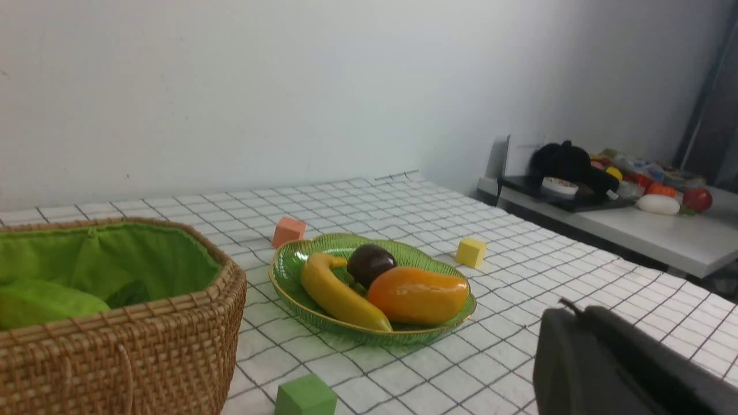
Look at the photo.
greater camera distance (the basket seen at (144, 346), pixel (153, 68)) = Pixel (153, 68)
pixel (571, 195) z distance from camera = 60.2 in
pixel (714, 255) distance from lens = 49.7 in
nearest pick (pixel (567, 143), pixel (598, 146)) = Pixel (567, 143)
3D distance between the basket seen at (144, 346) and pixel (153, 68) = 23.7 in
